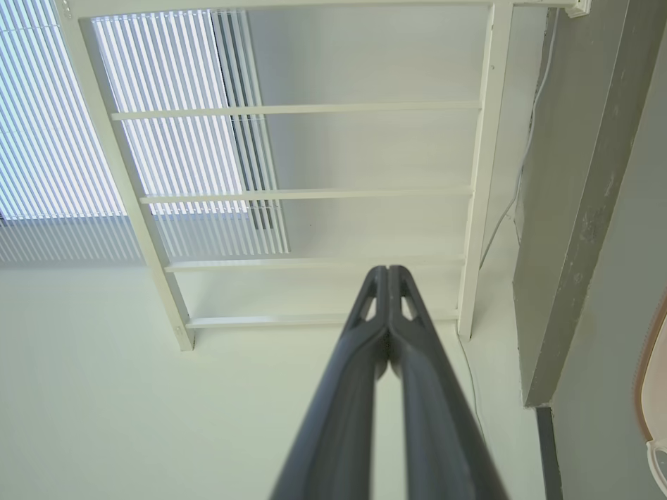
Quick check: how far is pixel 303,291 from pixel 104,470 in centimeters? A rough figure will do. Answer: 77 centimetres
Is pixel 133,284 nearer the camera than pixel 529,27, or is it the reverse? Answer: pixel 529,27
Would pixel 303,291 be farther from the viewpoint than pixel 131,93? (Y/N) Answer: Y
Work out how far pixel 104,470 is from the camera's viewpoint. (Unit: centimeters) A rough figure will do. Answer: 106 centimetres
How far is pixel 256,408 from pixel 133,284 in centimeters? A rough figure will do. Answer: 61 centimetres
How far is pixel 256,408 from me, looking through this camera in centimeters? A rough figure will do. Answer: 107 centimetres
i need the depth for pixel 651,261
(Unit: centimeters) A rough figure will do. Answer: 56 centimetres
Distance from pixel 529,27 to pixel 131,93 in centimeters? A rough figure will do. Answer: 104 centimetres
